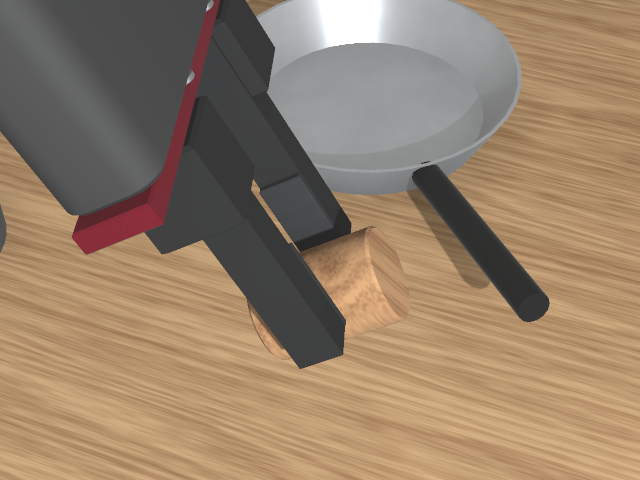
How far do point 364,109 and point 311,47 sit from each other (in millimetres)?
92

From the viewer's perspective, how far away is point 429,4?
3.366 feet

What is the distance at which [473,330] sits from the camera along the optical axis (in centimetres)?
82.2

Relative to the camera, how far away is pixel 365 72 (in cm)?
101.8

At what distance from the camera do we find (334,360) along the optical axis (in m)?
0.806

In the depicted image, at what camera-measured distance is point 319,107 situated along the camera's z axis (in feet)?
3.236

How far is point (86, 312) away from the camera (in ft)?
2.759

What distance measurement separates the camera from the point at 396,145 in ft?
3.121

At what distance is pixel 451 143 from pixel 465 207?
0.137m

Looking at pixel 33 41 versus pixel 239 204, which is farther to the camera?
pixel 239 204

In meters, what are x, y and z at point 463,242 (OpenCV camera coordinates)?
(0.097, 0.002, 0.810)

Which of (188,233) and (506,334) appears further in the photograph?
(506,334)

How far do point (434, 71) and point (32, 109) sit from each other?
80.9 centimetres

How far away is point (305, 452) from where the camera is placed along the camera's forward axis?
755 millimetres

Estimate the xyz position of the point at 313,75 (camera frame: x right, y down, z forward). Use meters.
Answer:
(-0.005, -0.139, 1.016)

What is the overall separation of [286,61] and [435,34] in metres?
0.129

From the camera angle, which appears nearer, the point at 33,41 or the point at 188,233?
the point at 33,41

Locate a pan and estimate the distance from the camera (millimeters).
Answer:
(401, 107), 984 millimeters
